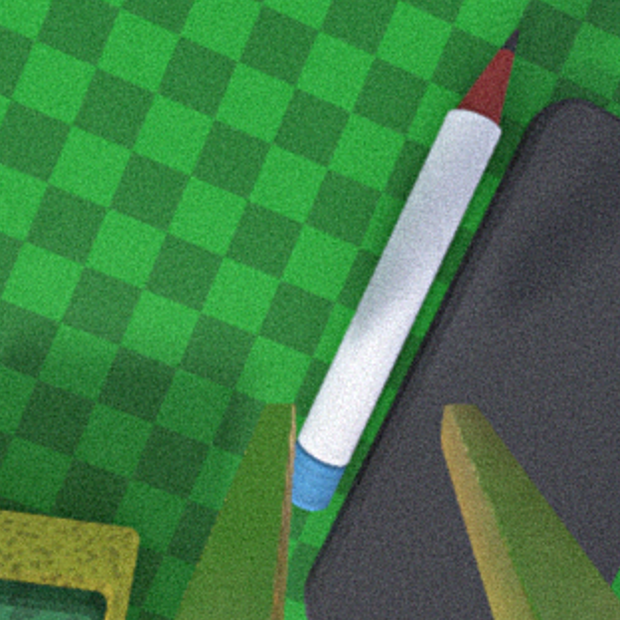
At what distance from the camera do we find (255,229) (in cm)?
11.6

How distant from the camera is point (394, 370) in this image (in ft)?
0.41

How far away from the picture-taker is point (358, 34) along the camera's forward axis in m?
0.11

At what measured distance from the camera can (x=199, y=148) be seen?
0.11 metres

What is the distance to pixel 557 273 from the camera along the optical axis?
113 millimetres

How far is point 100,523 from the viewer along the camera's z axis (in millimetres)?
128

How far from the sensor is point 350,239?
118 mm
